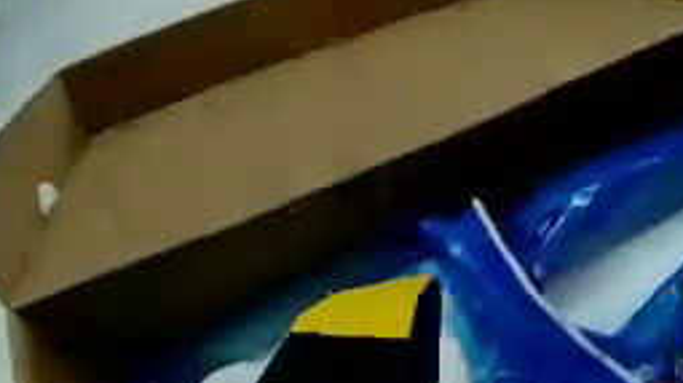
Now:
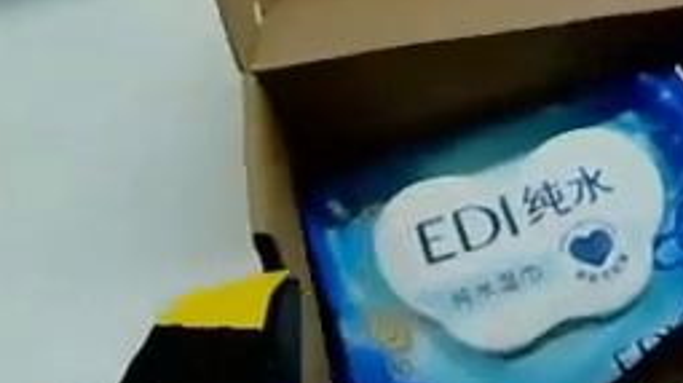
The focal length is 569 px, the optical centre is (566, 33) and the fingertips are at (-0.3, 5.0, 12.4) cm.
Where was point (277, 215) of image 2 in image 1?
out of view
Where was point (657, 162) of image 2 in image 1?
[460, 331]
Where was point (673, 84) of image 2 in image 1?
[470, 230]
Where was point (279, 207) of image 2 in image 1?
out of view
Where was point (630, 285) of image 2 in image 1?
out of view
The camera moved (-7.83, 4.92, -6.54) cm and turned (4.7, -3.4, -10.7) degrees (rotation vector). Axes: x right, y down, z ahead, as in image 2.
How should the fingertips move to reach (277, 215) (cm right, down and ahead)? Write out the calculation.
Match in image 1: out of view, so can't triangulate
Depth by eye: about 14.1 cm
Right of the camera: about -8.2 cm
Down from the camera: about 5.2 cm
Offset = (right, down, depth) - fingertips = (-8.2, 5.2, 14.1) - (-0.3, 5.0, 12.4) = (-7.9, 0.2, 1.7) cm
Between the fingers? no
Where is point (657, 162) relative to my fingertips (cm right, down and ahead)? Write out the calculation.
Match in image 1: (460, 331)
Lens distortion: too large to triangulate
Depth by eye: about 21.7 cm
Right of the camera: about 3.6 cm
Down from the camera: about 5.0 cm
Offset = (right, down, depth) - fingertips = (3.6, 5.0, 21.7) - (-0.3, 5.0, 12.4) = (3.9, 0.0, 9.3) cm
Between the fingers? no
